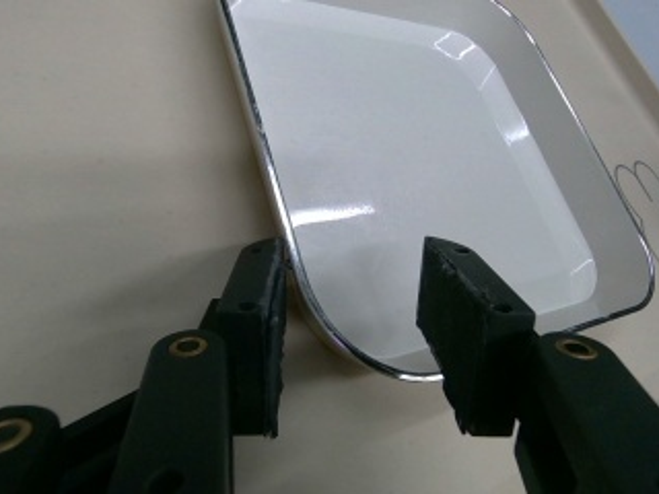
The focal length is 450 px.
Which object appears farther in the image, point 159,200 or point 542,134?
point 542,134

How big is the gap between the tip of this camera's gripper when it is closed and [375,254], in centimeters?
3.3

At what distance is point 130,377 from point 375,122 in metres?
0.123

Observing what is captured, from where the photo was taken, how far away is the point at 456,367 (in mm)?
83

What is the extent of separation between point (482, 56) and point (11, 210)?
0.703ft

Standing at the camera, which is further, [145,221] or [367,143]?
[367,143]

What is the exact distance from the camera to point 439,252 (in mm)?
95

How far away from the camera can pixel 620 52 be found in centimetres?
29.2

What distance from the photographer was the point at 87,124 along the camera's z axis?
11.9cm

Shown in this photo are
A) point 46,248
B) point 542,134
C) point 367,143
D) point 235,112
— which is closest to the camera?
point 46,248

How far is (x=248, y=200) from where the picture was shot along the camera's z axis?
13.2cm

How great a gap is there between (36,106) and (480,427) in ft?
0.427

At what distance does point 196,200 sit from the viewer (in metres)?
0.125

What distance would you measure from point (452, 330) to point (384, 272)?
5.8cm

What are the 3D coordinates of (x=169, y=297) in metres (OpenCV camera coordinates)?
(-0.040, 0.013, 0.110)

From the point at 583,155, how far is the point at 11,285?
0.219m

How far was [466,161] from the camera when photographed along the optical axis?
0.186m

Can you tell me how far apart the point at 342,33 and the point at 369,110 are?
3.9 centimetres

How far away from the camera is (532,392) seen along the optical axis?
0.069 meters

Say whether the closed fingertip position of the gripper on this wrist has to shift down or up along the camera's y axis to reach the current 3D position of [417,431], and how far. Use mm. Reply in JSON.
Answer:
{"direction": "down", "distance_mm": 44}

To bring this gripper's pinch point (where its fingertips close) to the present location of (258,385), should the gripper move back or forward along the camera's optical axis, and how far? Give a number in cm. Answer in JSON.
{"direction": "back", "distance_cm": 4.0}

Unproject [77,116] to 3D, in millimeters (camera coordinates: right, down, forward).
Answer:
(-69, -36, 119)

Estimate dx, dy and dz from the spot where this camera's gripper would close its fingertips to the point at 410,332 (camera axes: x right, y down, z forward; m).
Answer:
(0.019, 0.019, 0.024)

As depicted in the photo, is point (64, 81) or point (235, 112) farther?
point (235, 112)

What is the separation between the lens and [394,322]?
0.450 ft

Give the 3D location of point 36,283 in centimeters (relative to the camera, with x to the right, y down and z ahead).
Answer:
(-6.6, 0.8, 9.8)

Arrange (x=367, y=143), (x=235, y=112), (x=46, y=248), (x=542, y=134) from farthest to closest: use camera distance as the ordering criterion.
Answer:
(x=542, y=134) → (x=367, y=143) → (x=235, y=112) → (x=46, y=248)
